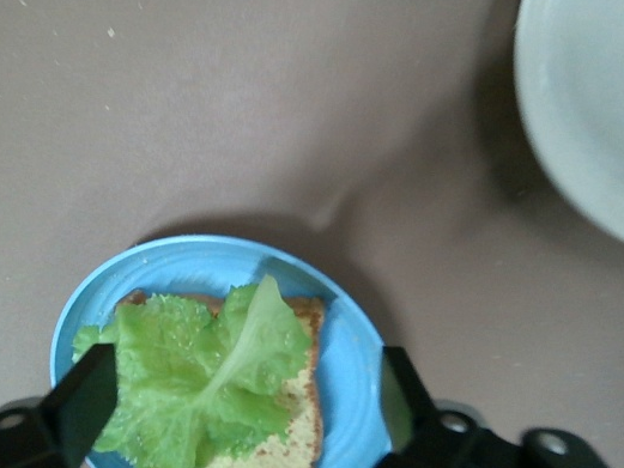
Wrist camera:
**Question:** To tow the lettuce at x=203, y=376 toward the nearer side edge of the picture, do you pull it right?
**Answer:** no

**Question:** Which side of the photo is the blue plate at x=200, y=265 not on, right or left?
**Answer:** right

